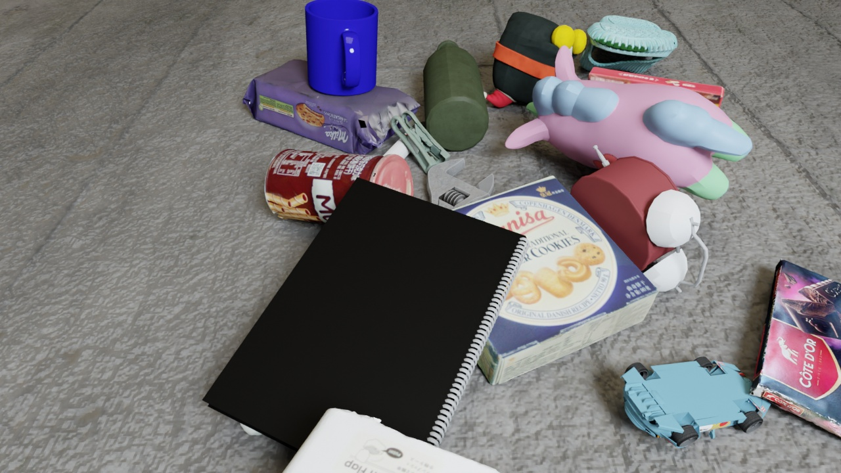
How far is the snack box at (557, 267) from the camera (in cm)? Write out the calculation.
Opposite edges: (478, 364), (656, 288)
Physical span across the view ≈ 15.7 cm
Span in pixels = √((656 − 478)² + (364 − 288)²) = 194 px
Focal length ≈ 600 px
Distance from the camera = focal length × physical span ÷ span in pixels = 600 × 15.7 ÷ 194 = 48.6 cm
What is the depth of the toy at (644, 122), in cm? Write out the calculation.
Opposite edges: (535, 84), (745, 157)
Physical span across the view ≈ 20.7 cm
Span in pixels = √((745 − 535)² + (157 − 84)²) = 222 px
Distance from the camera = focal length × physical span ÷ span in pixels = 600 × 20.7 ÷ 222 = 55.9 cm
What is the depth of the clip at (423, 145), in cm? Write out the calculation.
Opposite edges: (400, 114), (437, 163)
Physical span across the view ≈ 6.8 cm
Span in pixels = √((437 − 400)² + (163 − 114)²) = 61 px
Distance from the camera = focal length × physical span ÷ span in pixels = 600 × 6.8 ÷ 61 = 66.9 cm
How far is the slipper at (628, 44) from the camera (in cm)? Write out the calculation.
Opposite edges: (587, 42), (677, 47)
Physical span across the view ≈ 12.3 cm
Span in pixels = √((677 − 587)² + (47 − 42)²) = 90 px
Distance from the camera = focal length × physical span ÷ span in pixels = 600 × 12.3 ÷ 90 = 82.0 cm
